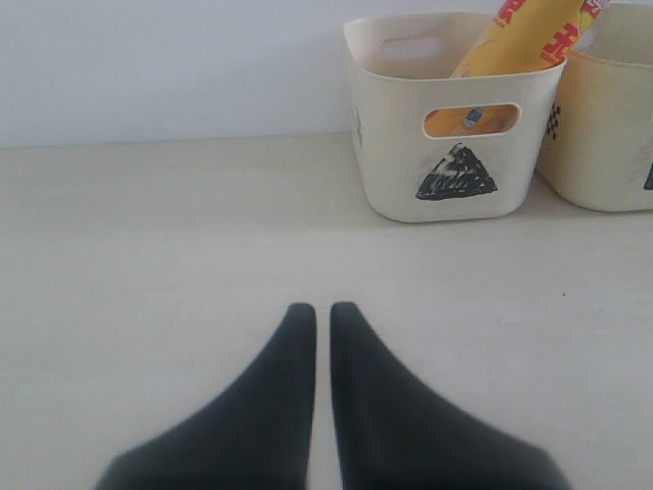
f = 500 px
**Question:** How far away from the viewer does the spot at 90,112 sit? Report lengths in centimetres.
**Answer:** 65.3 centimetres

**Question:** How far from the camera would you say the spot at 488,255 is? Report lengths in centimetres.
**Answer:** 43.3 centimetres

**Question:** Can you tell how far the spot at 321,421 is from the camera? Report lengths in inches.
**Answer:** 4.0 inches

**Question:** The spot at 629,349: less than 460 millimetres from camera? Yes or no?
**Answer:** yes

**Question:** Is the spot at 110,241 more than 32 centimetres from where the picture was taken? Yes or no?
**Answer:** yes

